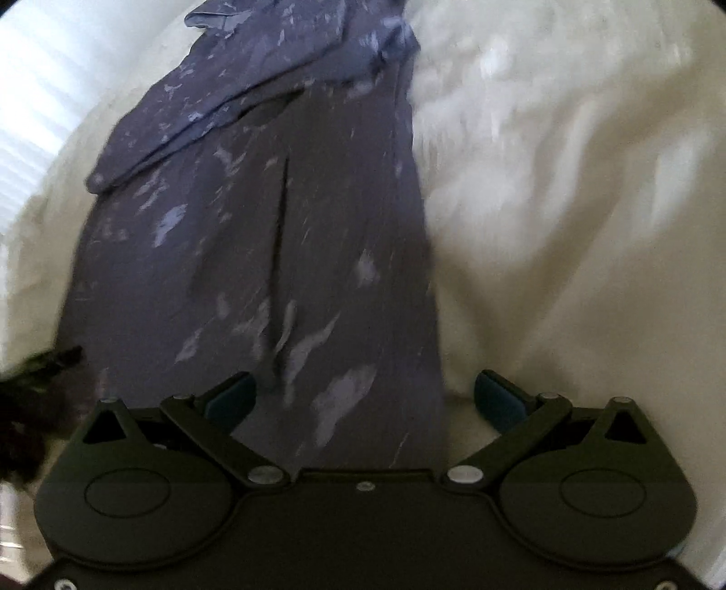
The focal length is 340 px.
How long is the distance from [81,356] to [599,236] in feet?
1.482

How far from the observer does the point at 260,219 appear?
7.72 inches

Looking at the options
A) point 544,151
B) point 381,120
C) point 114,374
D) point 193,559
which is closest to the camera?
point 193,559

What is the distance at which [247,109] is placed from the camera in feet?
0.813

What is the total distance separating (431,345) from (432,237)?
0.049 m

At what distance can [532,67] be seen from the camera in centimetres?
15.4

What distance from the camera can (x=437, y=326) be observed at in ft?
0.468

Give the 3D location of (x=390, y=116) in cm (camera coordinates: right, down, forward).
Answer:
(1.4, -11.4, 18.6)

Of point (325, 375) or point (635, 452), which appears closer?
point (635, 452)

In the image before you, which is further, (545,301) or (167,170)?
(167,170)

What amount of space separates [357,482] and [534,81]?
8.42 inches

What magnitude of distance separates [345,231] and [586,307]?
12.0 cm

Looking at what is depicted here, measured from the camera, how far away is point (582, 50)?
0.142 metres

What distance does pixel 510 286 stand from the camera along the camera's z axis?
130mm

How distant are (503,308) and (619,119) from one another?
0.127 m

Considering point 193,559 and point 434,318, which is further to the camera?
point 434,318

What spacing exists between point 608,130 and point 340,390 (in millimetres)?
188

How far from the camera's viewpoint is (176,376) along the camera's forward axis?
0.619 feet

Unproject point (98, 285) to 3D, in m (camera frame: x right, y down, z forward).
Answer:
(-0.290, -0.017, 0.279)

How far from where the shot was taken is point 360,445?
140mm

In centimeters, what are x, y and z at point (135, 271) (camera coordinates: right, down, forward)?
(-20.3, -2.7, 24.6)

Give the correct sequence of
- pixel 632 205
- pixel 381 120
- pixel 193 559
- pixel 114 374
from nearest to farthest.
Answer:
pixel 193 559
pixel 632 205
pixel 381 120
pixel 114 374

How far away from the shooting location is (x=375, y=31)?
195mm
